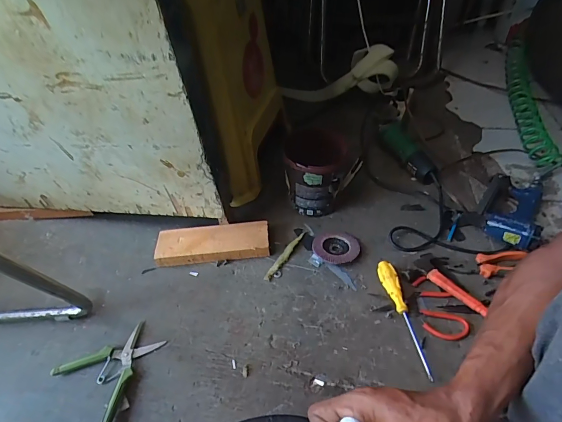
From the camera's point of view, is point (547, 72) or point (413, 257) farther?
point (547, 72)

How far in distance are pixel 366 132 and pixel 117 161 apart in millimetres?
625

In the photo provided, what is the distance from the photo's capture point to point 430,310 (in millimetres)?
645

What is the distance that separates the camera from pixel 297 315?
0.652m

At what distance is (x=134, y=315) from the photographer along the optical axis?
26.31 inches

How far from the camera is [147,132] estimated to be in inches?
23.91

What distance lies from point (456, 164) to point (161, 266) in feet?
2.489

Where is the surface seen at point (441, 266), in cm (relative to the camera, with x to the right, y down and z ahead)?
(32.2, 11.1, 70.7)

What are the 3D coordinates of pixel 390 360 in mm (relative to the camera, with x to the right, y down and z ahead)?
(182, 249, 587)

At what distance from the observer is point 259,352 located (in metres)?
0.609

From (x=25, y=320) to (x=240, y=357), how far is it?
0.418 m

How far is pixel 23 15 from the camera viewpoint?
0.482 m

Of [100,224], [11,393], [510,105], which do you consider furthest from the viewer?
[510,105]

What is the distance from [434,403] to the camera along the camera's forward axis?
28.7cm

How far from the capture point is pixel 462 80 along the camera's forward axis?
1281 millimetres

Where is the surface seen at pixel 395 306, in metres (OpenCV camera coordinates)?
(0.211, 0.176, 0.648)

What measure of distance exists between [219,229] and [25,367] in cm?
41.6

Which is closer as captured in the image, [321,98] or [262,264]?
[262,264]

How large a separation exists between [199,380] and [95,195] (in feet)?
1.463

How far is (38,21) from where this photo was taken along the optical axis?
1.595ft

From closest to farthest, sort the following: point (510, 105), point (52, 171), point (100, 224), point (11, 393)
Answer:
point (11, 393) < point (52, 171) < point (100, 224) < point (510, 105)

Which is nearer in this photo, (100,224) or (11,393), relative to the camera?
(11,393)

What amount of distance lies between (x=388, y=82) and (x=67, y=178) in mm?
935
